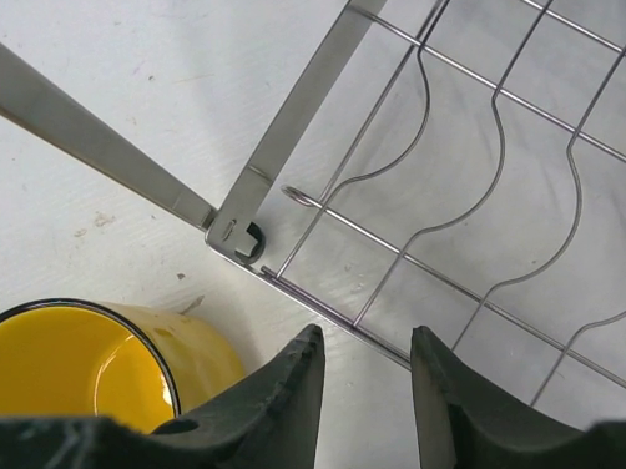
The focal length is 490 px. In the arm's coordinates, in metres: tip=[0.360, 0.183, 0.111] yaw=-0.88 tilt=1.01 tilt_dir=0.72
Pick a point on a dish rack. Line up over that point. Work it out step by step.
Dish rack: at (508, 165)
Where the gripper would land: (378, 340)
Gap right in the picture ≈ 0.067 m
Gap up in the picture ≈ 0.090 m
Picture right, in the arm's axes = (cos(yaw), sin(yaw)) = (cos(-0.88), sin(-0.88)) = (0.637, -0.771)
Picture up, in the arm's axes = (-sin(yaw), cos(yaw)) = (0.771, 0.637)
Move = gap right × picture right + gap up × picture up = 0.067 × (0.637, -0.771) + 0.090 × (0.771, 0.637) = (0.112, 0.006) m
Target = tip + move = (0.360, 0.183) + (0.112, 0.006) = (0.472, 0.189) m
Length of the move = √(0.112² + 0.006²) = 0.112 m
Lined up to begin with (within 0.02 m)? 0.112 ≥ 0.02, so no
